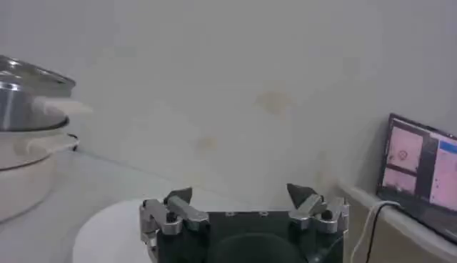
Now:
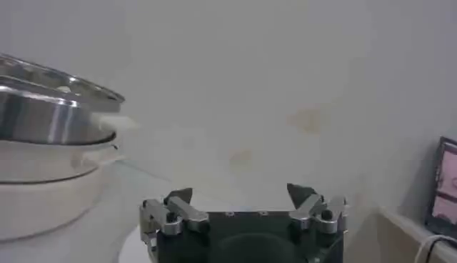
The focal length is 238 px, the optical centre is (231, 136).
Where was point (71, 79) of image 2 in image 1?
[12, 63]
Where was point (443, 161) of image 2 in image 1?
[391, 135]
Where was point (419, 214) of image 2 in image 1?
[370, 183]
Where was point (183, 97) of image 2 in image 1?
[143, 82]
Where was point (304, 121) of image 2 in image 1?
[266, 102]
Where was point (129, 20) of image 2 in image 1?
out of view
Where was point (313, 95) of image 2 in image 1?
[274, 76]
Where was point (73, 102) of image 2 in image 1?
[13, 85]
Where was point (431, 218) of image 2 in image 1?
[381, 187]
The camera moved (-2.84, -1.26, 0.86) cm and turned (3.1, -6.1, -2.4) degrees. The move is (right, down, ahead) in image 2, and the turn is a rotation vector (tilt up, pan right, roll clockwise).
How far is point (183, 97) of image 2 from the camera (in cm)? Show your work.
Same point in image 1: (143, 82)
Lens distortion: small
Corrected for the turn = (143, 82) rotated by (-3.1, 6.1, 2.4) degrees = (174, 94)
Shift in x = 174 - 183 = -9 px, too small to triangulate
Depth by eye ~ 68.1 cm
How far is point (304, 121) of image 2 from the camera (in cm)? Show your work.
Same point in image 1: (266, 102)
Lens distortion: small
Corrected for the turn = (266, 102) rotated by (-3.1, 6.1, 2.4) degrees = (293, 117)
Shift in x = 293 - 304 = -11 px
Pixels from centre = 293 - 231 = 62 px
Depth = (focal length * move right - pixels from centre * move ahead) / shift = (238 * (-2.84) - 62 * 0.86) / (-11) = (-675.92 - 53.32) / (-11) = -729.24 / (-11) = 66.3 cm
